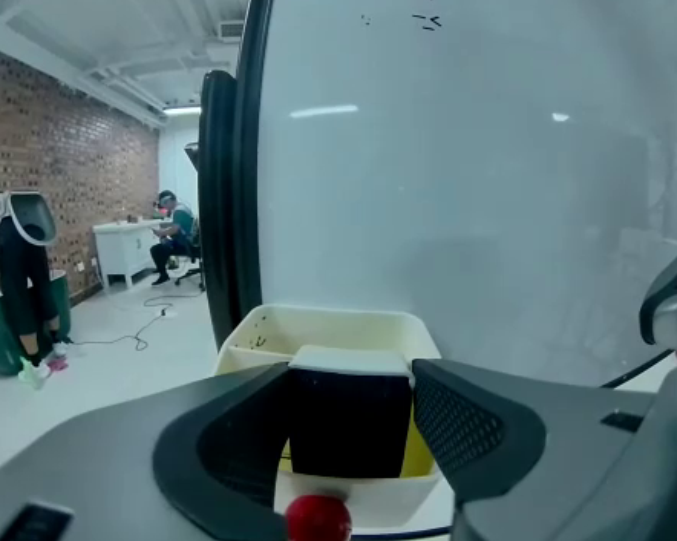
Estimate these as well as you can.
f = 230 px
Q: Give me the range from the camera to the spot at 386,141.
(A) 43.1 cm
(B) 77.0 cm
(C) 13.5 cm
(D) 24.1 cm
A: C
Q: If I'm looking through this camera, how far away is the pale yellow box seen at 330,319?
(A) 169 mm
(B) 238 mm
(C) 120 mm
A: A
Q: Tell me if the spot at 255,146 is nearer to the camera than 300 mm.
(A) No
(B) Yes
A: B
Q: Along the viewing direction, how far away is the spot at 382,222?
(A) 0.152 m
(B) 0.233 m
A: A
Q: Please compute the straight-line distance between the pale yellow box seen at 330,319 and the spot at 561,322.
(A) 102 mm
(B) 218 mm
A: B
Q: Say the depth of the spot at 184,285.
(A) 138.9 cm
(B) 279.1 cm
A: B
